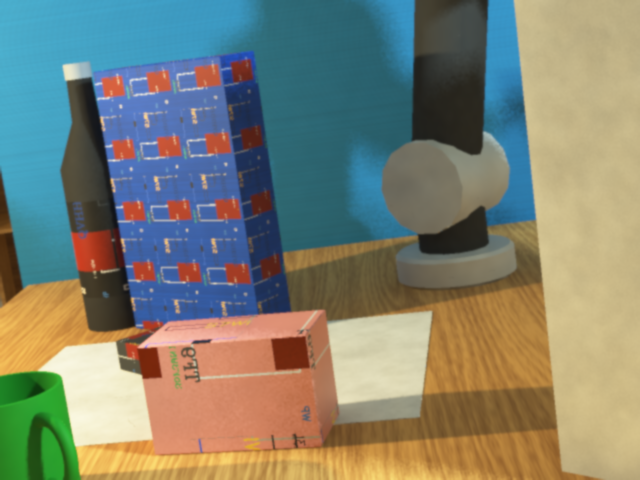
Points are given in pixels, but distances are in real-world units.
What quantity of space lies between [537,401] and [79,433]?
37.8 centimetres

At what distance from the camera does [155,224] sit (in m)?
1.231

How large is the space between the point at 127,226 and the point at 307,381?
480 mm

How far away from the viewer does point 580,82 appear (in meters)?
0.674

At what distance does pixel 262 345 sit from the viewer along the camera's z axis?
0.840 meters

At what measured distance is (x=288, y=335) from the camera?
837 millimetres

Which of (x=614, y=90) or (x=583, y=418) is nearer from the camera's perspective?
(x=614, y=90)

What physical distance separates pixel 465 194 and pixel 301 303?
0.224 metres

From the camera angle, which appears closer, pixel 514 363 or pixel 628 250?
pixel 628 250

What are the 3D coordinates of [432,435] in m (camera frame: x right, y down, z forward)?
(0.083, 0.144, 0.843)

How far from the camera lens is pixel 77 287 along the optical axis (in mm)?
1568

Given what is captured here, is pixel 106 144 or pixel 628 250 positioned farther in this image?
pixel 106 144

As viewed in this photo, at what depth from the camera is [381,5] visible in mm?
1560

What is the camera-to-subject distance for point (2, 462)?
2.544 ft

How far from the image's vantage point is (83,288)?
1.300m

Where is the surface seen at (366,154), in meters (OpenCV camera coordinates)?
(0.065, -0.120, 1.599)

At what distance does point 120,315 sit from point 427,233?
35.8cm
